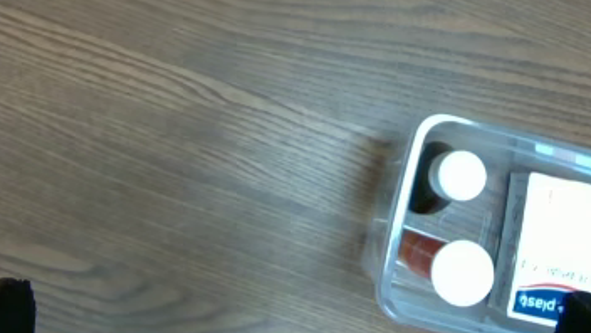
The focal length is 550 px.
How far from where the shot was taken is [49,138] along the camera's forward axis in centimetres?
40.9

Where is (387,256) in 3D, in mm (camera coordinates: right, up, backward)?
(55, -54, -336)

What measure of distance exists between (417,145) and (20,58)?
0.988 feet

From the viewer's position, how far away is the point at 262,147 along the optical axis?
426mm

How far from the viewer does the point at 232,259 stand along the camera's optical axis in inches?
16.60

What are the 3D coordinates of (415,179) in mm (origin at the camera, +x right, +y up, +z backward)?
(78, -8, -359)

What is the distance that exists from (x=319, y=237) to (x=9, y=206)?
0.233m

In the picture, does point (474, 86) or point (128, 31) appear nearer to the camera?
point (128, 31)

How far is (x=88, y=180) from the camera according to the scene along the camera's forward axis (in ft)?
1.349

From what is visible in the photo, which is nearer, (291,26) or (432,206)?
(432,206)

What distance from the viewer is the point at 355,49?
0.437 m

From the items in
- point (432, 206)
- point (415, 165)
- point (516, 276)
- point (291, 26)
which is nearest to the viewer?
point (415, 165)

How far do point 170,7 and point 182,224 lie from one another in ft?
0.555

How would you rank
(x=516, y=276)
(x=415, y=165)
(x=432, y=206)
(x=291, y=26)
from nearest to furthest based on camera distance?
(x=415, y=165), (x=432, y=206), (x=516, y=276), (x=291, y=26)

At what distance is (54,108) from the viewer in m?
0.410

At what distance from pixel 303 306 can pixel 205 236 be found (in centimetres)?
9.2

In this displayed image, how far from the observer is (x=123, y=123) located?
0.415 m

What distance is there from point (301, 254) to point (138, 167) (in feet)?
0.463

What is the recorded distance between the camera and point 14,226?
1.328ft

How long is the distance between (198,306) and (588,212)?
298 mm

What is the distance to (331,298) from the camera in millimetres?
429

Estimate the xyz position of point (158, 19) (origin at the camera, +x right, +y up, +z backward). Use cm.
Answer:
(-10.8, 11.6, -42.0)
